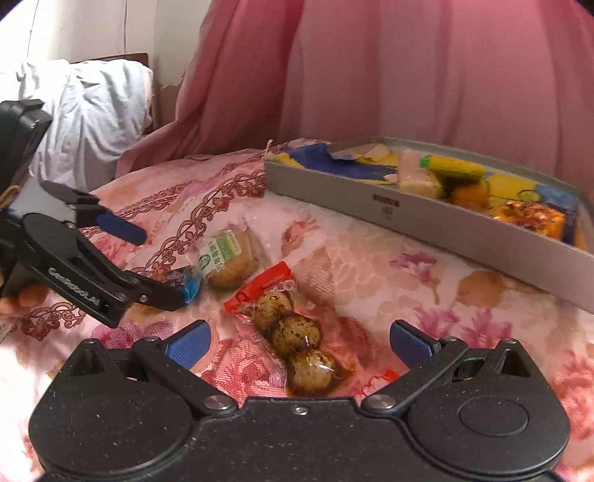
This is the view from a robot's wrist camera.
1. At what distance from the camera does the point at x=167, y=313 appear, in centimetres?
Somewhere near 21.1 cm.
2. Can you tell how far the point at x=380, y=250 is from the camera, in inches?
7.8 in.
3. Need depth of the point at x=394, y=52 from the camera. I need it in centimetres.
Approximately 42.8 cm.
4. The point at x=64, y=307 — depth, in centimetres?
Roughly 19.9 cm.
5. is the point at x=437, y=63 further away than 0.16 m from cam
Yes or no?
yes
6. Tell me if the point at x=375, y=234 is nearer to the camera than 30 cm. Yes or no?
yes
